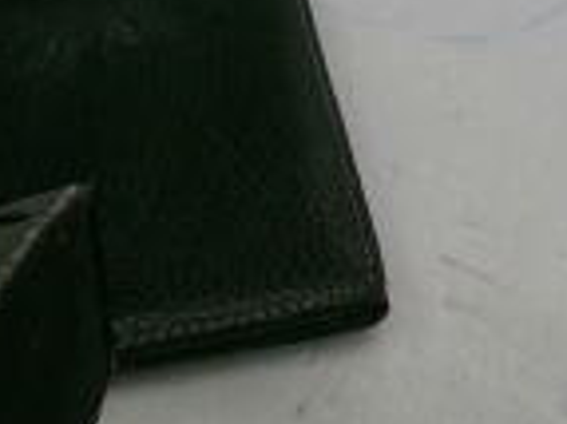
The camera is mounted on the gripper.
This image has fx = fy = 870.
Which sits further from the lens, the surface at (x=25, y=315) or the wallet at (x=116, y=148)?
the wallet at (x=116, y=148)
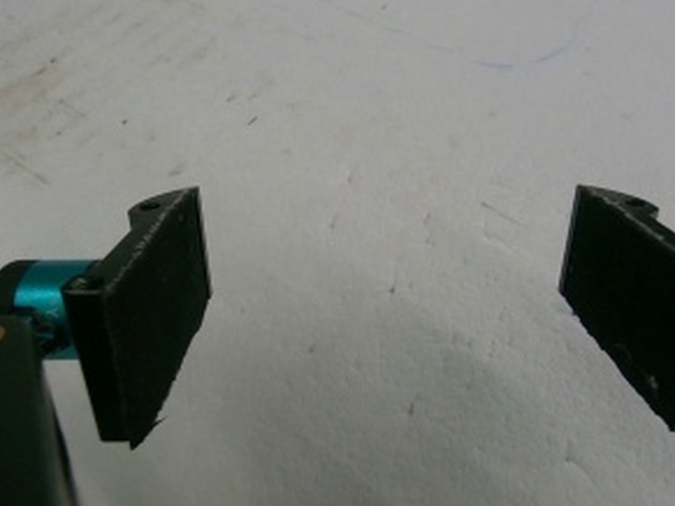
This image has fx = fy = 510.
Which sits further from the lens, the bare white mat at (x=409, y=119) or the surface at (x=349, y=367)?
the bare white mat at (x=409, y=119)
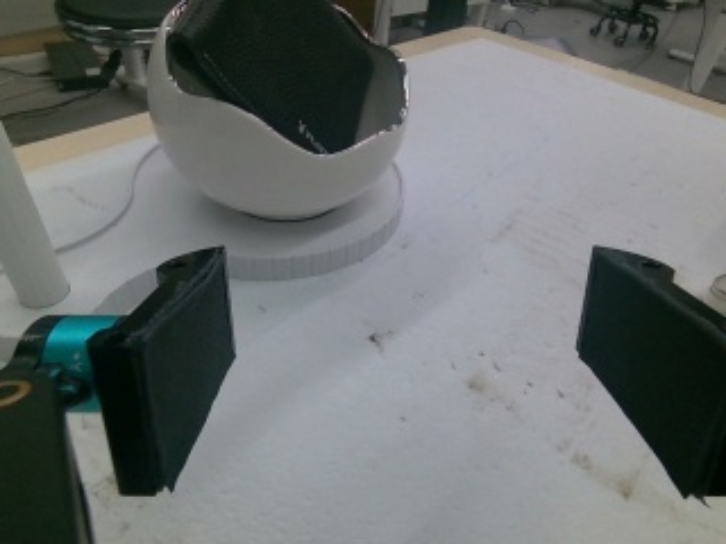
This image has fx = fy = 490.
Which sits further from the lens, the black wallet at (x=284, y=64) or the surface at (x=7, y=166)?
the black wallet at (x=284, y=64)
